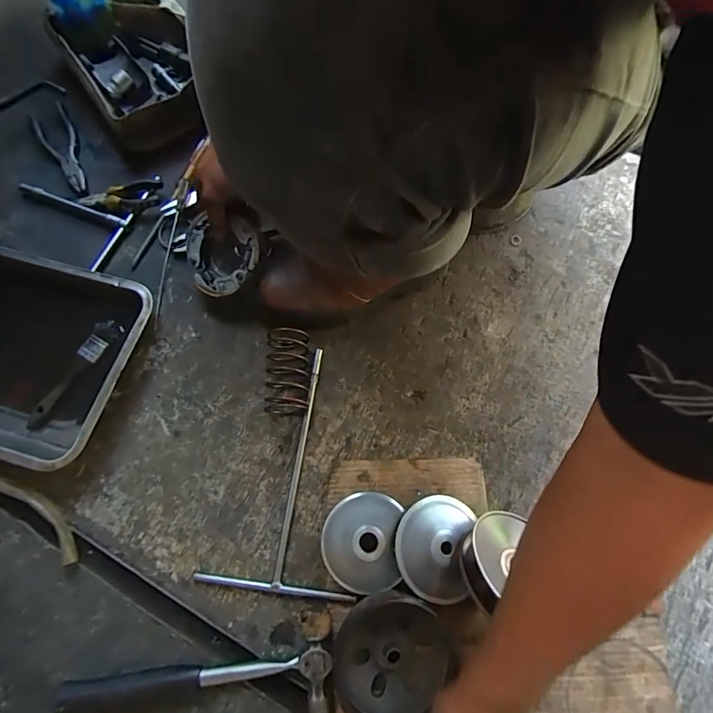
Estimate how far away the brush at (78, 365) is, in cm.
55.7
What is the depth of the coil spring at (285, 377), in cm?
55.5
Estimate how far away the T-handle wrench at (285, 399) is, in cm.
53.3
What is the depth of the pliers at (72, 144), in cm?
67.5
